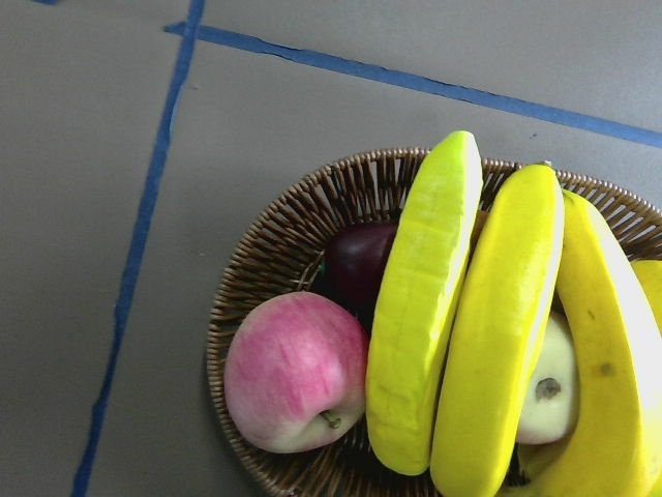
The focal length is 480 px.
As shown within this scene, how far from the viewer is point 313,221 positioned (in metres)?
0.30

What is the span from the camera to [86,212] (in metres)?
0.32

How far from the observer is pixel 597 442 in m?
0.23

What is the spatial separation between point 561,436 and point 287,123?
0.807 ft

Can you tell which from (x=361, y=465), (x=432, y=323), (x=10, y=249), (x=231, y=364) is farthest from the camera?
(x=10, y=249)

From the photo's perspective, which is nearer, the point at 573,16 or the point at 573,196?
the point at 573,196

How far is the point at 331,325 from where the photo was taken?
247 millimetres

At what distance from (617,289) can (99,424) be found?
319 mm

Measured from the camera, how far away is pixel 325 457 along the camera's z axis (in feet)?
0.96

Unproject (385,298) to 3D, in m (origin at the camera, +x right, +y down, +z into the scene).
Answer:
(0.026, 0.025, 0.231)

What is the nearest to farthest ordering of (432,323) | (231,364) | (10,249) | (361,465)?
1. (432,323)
2. (231,364)
3. (361,465)
4. (10,249)

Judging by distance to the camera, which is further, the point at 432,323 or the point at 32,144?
the point at 32,144

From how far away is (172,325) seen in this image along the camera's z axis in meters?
0.32

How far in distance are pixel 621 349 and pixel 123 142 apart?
1.029ft

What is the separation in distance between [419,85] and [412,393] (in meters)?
0.21

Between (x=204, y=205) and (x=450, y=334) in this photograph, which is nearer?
(x=450, y=334)

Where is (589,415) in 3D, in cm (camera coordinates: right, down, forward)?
(12.5, 8.2, 23.2)

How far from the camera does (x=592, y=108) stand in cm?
33.2

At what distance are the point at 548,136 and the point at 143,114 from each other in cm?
27.6

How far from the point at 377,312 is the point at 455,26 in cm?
21.6

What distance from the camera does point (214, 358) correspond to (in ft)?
0.92

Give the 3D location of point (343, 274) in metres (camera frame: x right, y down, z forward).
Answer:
(0.007, 0.016, 0.272)

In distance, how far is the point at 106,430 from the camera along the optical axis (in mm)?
317
